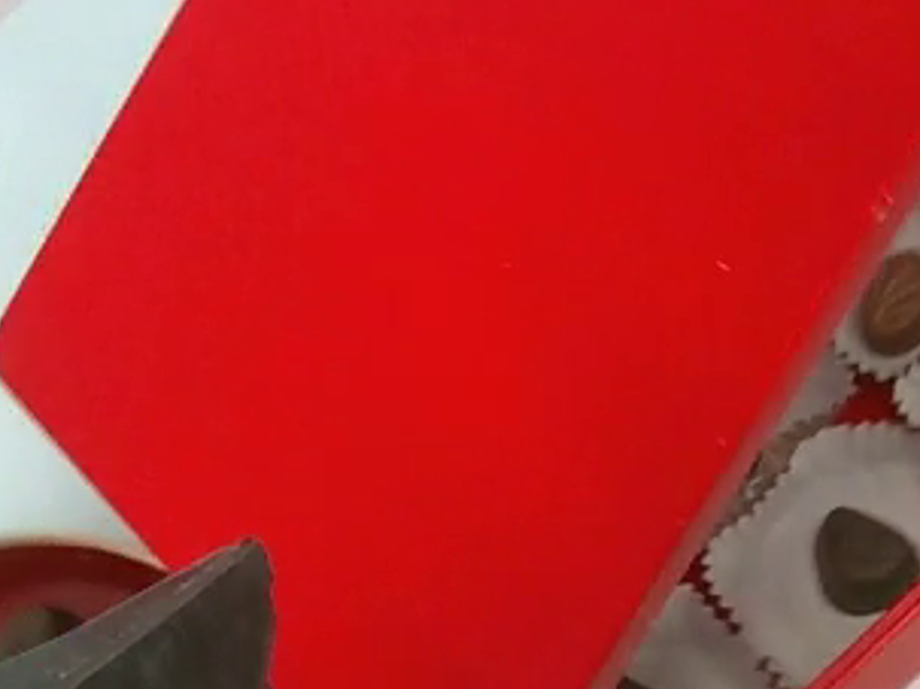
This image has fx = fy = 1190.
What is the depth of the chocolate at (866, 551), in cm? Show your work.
True span ≈ 2.8 cm
Edges: (825, 593), (892, 526)
Apparent span = √((892 - 825)² + (593 - 526)²) = 95 px
Distance = focal length × true span / apparent span = 1190 × 2.8 / 95 = 35.1 cm
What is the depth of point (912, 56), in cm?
20.2
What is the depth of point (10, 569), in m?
0.424
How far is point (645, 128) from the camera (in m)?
0.224
